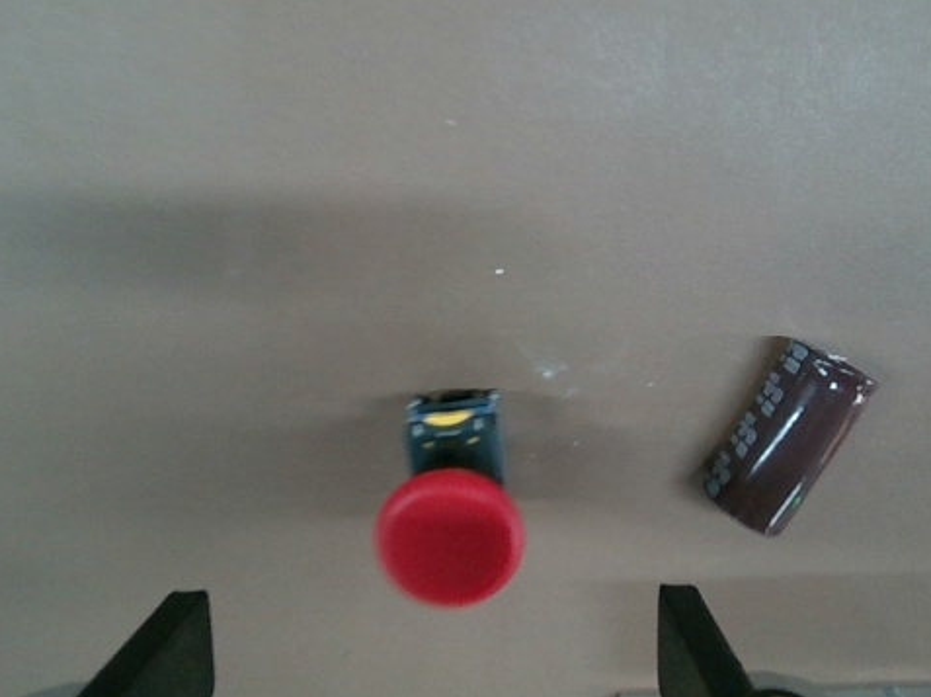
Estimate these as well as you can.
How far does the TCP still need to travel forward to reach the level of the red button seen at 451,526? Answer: 0.034 metres along the approach axis.
